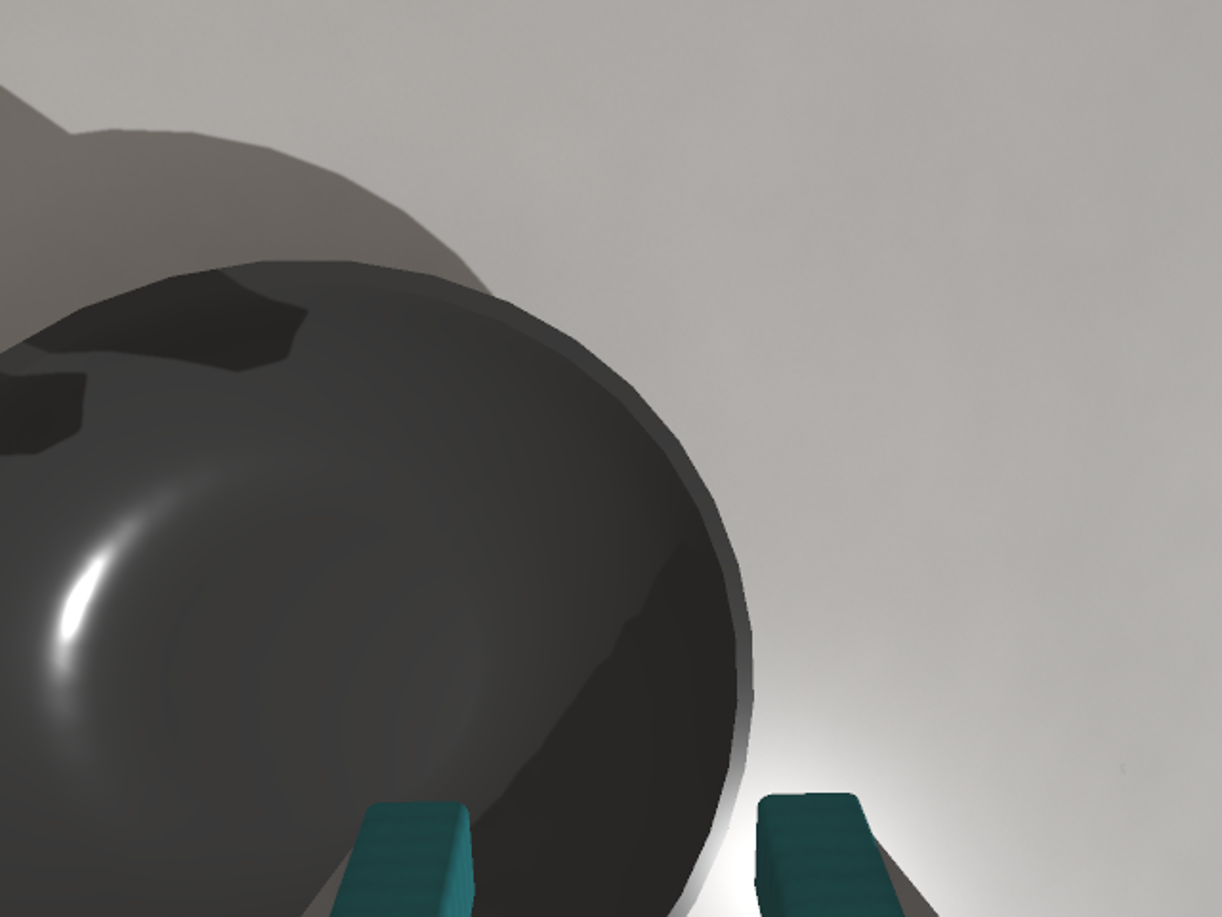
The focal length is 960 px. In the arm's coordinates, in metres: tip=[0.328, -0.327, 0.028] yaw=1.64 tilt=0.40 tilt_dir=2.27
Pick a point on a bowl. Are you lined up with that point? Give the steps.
Bowl: at (352, 604)
Where the gripper would land: (460, 637)
Gap right in the picture ~ -0.018 m
Gap up in the picture ~ 0.008 m
Picture right, in the arm's axes = (cos(yaw), sin(yaw)) = (cos(1.64), sin(1.64)) = (-0.069, 0.998)
Picture up, in the arm's axes = (-sin(yaw), cos(yaw)) = (-0.998, -0.069)
Move = gap right * picture right + gap up * picture up = -0.018 * (-0.069, 0.998) + 0.008 * (-0.998, -0.069) = (-0.007, -0.019) m
Target = tip + move = (0.328, -0.327) + (-0.007, -0.019) = (0.321, -0.346) m
Length of the move = sqrt((-0.007)**2 + (-0.019)**2) = 0.02025 m
Lined up (within 0.02 m)? 0.02025 >= 0.02, so no
